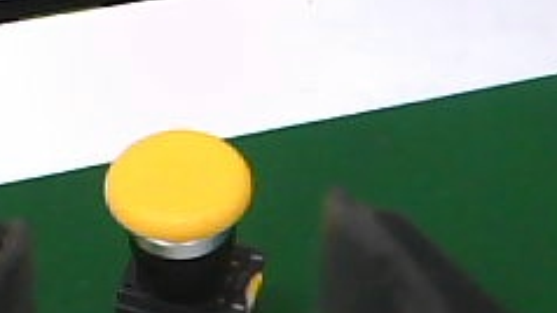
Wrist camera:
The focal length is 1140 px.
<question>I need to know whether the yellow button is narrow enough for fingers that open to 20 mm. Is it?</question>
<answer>No</answer>
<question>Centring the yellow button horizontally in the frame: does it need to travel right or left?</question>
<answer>Right</answer>
